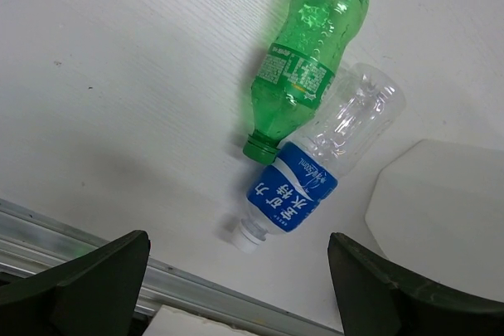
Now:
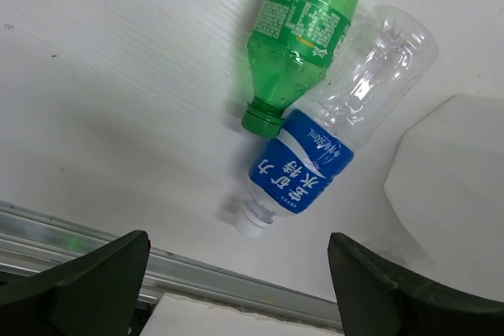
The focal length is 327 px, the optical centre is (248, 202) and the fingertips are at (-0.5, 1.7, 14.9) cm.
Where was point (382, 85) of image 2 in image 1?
[360, 125]
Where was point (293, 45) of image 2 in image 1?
[289, 90]
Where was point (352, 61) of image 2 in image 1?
[337, 105]
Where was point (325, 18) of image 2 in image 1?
[314, 70]
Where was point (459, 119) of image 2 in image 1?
[426, 159]
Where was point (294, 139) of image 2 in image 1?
[287, 166]
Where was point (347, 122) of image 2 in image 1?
[332, 154]
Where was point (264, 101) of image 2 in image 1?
[263, 133]
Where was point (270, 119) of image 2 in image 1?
[267, 148]
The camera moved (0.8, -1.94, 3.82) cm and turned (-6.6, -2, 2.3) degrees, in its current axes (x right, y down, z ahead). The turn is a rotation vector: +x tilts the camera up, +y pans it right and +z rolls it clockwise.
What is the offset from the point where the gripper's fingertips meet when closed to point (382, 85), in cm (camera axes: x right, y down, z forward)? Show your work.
Same point in image 1: (360, 125)
Lens distortion: small
Without the rotation = (360, 125) rotated by (6.6, 2, -2.3) degrees = (373, 78)
Disparity in x = 373 − 382 = -9 px, too small to triangulate
Depth by eye ≈ 24.1 cm
Right of the camera = (x − centre x) × depth ÷ focal length = (382 − 248) × 24.1 ÷ 327 = 9.9 cm
Down from the camera = (y − centre y) × depth ÷ focal length = (85 − 202) × 24.1 ÷ 327 = -8.6 cm
From the fingertips = (right, down, depth) − fingertips = (9.9, -8.6, 24.1) − (-0.5, 1.7, 14.9) = (10.4, -10.3, 9.2) cm
Between the fingers? no
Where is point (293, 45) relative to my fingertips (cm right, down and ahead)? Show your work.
Same point in image 1: (289, 90)
Lens distortion: small
Without the rotation = (289, 90) rotated by (6.6, 2, -2.3) degrees = (297, 43)
Disparity in x = 297 − 293 = 4 px, too small to triangulate
Depth by eye ≈ 20.9 cm
Right of the camera = (x − centre x) × depth ÷ focal length = (293 − 248) × 20.9 ÷ 327 = 2.9 cm
Down from the camera = (y − centre y) × depth ÷ focal length = (45 − 202) × 20.9 ÷ 327 = -10.0 cm
From the fingertips = (right, down, depth) − fingertips = (2.9, -10.0, 20.9) − (-0.5, 1.7, 14.9) = (3.4, -11.7, 6.0) cm
Between the fingers? no
